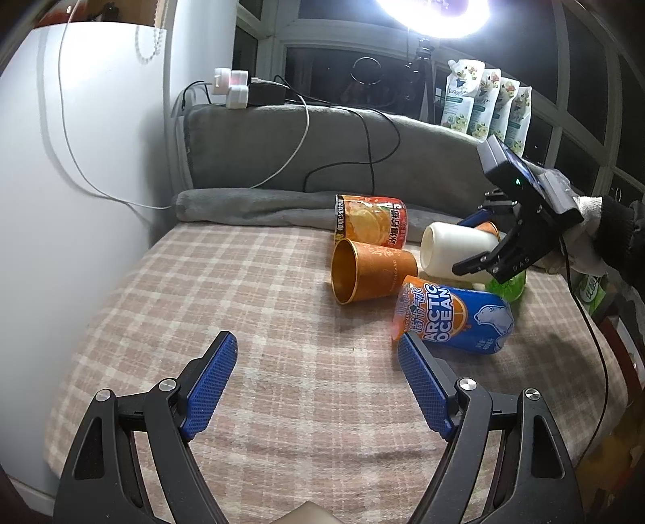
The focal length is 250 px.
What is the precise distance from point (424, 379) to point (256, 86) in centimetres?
44.3

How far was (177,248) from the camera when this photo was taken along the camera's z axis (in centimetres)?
33.9

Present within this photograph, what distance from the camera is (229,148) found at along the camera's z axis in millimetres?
381

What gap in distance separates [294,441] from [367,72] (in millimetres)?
1277

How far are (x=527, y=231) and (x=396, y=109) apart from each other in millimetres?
380

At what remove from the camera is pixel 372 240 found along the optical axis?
0.316m

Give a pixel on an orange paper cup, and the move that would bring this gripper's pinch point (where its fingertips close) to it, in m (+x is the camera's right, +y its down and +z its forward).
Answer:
(368, 269), offset (0.050, -0.034, 0.112)

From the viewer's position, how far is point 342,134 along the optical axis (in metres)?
0.356

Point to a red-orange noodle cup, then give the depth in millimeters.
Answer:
[370, 221], 311 millimeters

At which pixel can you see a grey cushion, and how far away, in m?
(323, 148), 0.373 m

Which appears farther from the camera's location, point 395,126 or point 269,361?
point 395,126

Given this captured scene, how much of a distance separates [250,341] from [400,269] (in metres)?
0.171

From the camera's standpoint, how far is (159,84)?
0.952 feet

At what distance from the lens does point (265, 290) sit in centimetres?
28.4

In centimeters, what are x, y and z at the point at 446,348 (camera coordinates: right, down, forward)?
(13.7, 8.5, 23.1)

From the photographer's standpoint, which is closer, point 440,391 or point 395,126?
point 440,391

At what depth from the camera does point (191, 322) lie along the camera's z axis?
234 millimetres

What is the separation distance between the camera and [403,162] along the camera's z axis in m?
0.371

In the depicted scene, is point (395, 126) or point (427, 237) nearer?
point (427, 237)

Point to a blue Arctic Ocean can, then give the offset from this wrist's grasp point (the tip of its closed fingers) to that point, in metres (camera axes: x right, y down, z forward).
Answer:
(452,318), offset (0.122, 0.011, 0.069)

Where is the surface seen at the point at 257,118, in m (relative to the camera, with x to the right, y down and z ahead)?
(-0.100, -0.248, 0.347)
